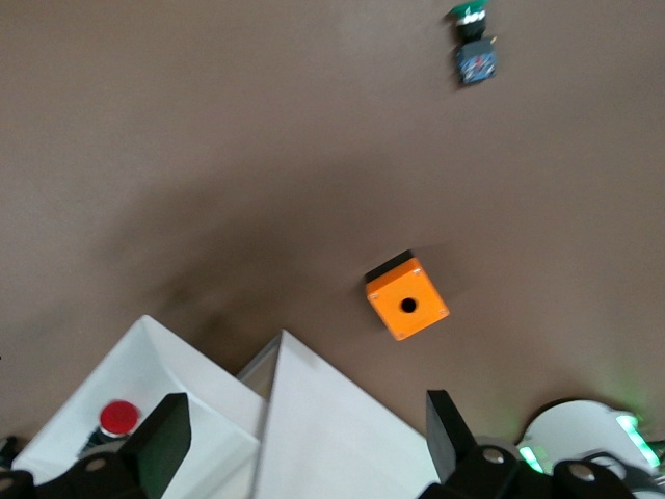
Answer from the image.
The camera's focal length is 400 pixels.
- If you stretched a string from the red button near (116, 418) straight to the spot at pixel (149, 142), how long would it be, in centimetres?
= 31.7
- Tell me: the red button near (116, 418) or the spot at pixel (55, 248), which is nearer the camera?
= red button near (116, 418)
- If I'm looking through this camera, how far away is the spot at pixel (215, 180), in centimetres?
= 50.3
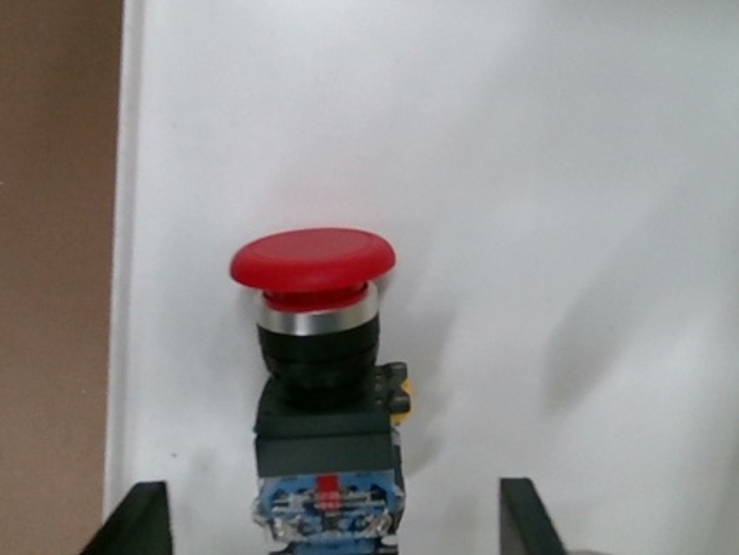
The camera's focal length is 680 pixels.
- If you stretched a string from the red button near (319, 392) straight to the spot at pixel (254, 136), how long would it be, in centimetres?
= 8.1
- Tell me: the spot at pixel (675, 545) or the spot at pixel (289, 249), which is nearer the camera?
= spot at pixel (289, 249)
- If I'm looking through this camera, how far away is the red button near (319, 392), in centimetres?
= 19.3
